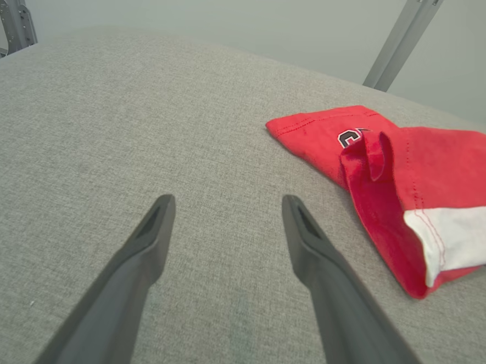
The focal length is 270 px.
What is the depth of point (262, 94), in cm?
28.9
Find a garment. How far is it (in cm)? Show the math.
Position in the image: (460, 193)
Edges: (401, 285), (433, 128)
Span in pixels = sqrt((433 - 401)^2 + (285 - 128)^2) = 160 px
True span: about 10.5 cm
Distance = focal length * true span / span in pixels = 270 * 10.5 / 160 = 17.7 cm
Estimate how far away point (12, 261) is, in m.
0.141
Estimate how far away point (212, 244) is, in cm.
16.1
